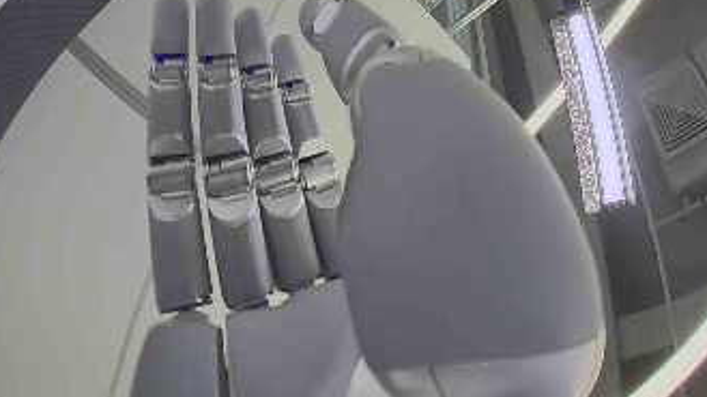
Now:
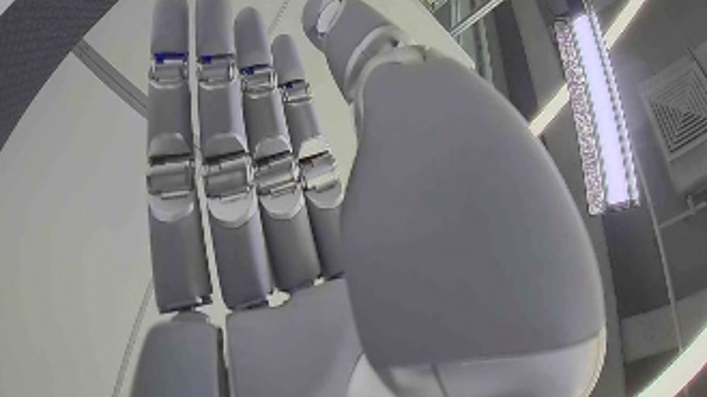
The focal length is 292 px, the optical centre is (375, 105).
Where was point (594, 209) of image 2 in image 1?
[589, 208]
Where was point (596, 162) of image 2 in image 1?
[591, 161]
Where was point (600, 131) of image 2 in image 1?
[596, 130]
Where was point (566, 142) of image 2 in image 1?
[562, 141]
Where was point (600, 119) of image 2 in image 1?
[596, 117]
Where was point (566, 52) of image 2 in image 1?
[561, 50]
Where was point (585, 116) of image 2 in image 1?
[581, 115]
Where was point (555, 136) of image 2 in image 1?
[551, 135]
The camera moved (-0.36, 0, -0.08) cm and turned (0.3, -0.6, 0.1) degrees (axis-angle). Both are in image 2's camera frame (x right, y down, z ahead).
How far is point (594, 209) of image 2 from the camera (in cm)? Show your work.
In image 1: (589, 208)
Lens distortion: too large to triangulate
Estimated depth ~ 48.0 cm
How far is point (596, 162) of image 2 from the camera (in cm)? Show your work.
In image 1: (591, 161)
Lens distortion: too large to triangulate
Estimated depth ~ 51.7 cm
